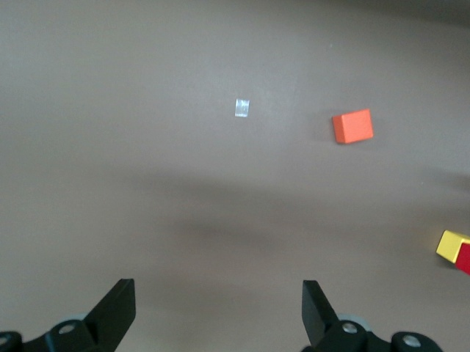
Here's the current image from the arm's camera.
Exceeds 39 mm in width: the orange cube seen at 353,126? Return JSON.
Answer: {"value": true}
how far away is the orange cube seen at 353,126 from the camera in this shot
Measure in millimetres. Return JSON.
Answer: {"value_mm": 486}
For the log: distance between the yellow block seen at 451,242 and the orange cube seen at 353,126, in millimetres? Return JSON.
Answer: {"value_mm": 305}
